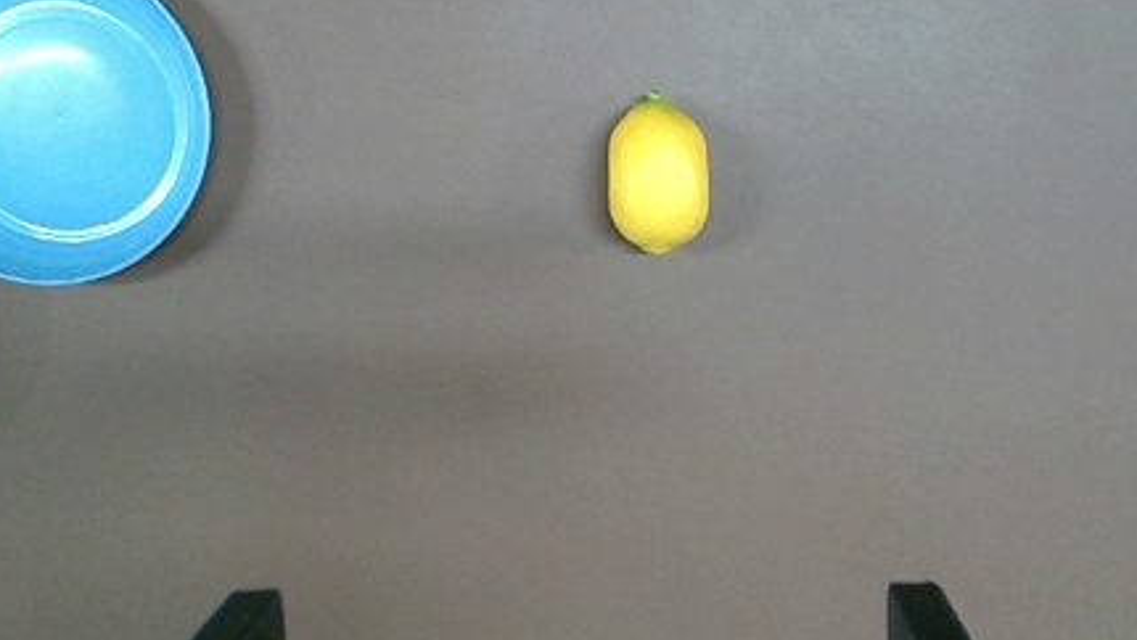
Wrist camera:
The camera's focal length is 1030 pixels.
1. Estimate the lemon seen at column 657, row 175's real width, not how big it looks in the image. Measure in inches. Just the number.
2.3
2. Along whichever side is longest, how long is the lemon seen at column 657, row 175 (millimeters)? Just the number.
92
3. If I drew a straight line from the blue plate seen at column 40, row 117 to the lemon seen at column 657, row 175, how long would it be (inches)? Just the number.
14.6
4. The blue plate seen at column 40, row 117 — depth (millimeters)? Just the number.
604
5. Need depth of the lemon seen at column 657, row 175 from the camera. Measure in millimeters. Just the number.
567
